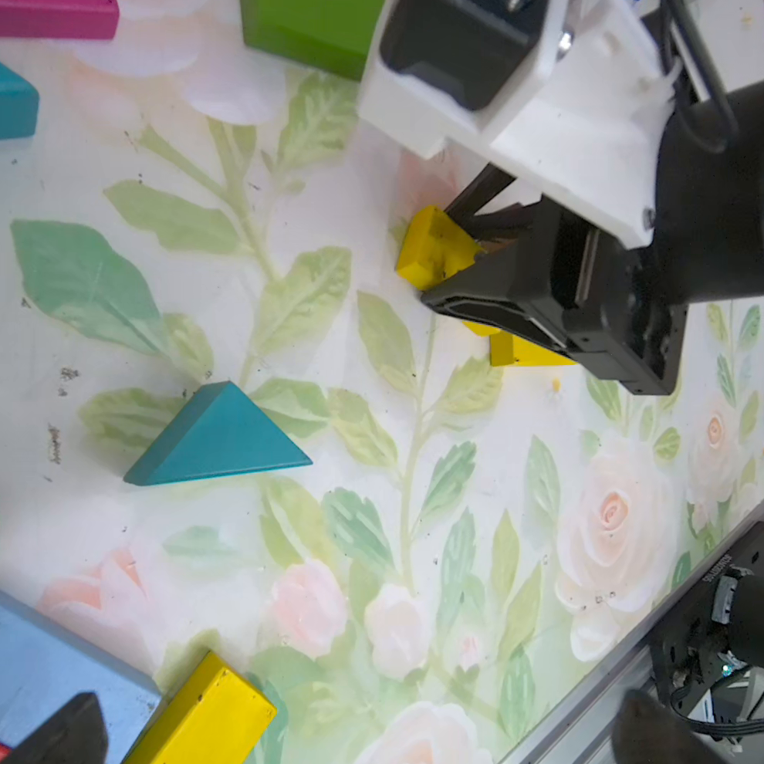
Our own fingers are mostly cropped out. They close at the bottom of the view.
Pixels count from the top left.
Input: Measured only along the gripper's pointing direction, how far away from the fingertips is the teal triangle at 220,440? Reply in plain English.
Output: The approach-axis offset between the TCP and the teal triangle at 220,440 is 8.4 centimeters.
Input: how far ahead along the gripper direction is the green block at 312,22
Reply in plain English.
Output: Projected onto the approach axis, the distance from the fingertips to the green block at 312,22 comes to 18.5 centimeters.
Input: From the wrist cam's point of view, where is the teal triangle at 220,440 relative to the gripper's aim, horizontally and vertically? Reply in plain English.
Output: Before approaching the teal triangle at 220,440, the arm must first move 4.6 centimeters to the left and 1.1 centimeters up.
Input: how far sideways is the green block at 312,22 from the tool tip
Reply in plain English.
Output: The off-center distance of the green block at 312,22 from the gripper centerline is 2.0 centimeters to the left.
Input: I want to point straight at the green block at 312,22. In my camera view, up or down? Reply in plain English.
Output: In this camera frame, the fingers aim at the green block at 312,22 once they move up.
